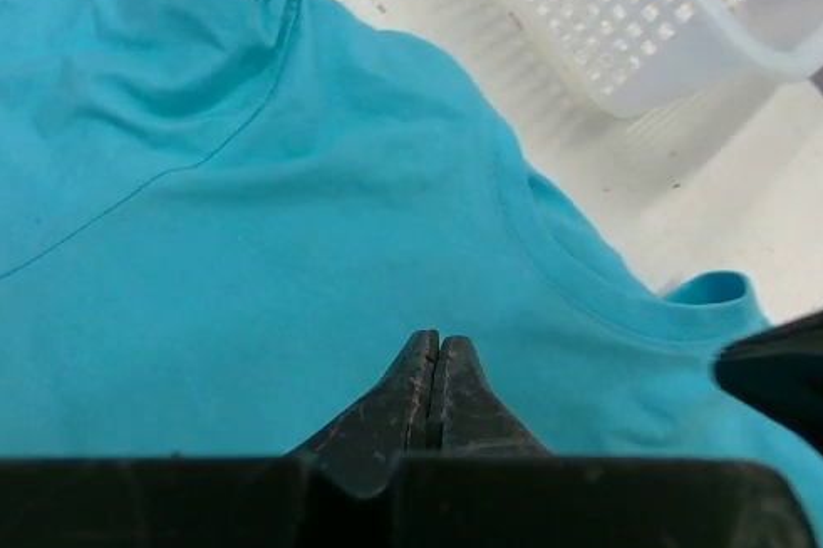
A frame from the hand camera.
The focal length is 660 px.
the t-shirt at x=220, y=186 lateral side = left
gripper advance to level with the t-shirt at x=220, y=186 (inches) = 4
